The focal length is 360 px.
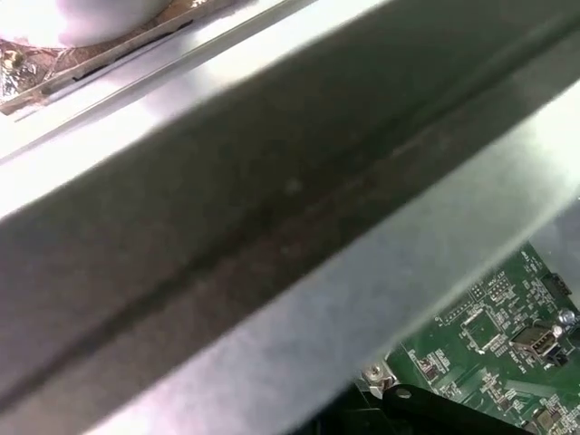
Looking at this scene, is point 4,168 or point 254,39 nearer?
point 4,168

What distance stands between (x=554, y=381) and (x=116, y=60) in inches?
11.38

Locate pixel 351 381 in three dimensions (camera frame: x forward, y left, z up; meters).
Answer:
(0.114, -0.020, -0.051)

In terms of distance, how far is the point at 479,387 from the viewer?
17.5 cm

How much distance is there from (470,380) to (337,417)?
0.11 meters

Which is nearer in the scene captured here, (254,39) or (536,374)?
(536,374)

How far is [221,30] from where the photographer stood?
8.20 inches

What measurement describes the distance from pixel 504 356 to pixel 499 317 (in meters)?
0.02

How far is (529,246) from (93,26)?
25.6 centimetres

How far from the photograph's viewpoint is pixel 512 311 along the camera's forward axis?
0.601ft

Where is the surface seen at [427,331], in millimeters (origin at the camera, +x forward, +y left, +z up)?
(176, -68, -54)

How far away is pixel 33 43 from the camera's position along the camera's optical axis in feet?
0.60

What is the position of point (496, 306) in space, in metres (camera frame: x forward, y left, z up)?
(0.182, -0.106, -0.044)

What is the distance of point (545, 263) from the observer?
20.4 cm

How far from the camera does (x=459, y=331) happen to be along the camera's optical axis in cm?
17.8

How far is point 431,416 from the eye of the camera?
0.10 metres

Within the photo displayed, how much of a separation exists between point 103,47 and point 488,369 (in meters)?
0.26

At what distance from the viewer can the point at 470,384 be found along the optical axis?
0.573 ft

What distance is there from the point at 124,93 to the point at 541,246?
253 mm

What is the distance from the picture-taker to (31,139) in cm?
18.8

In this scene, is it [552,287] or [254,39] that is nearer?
[552,287]
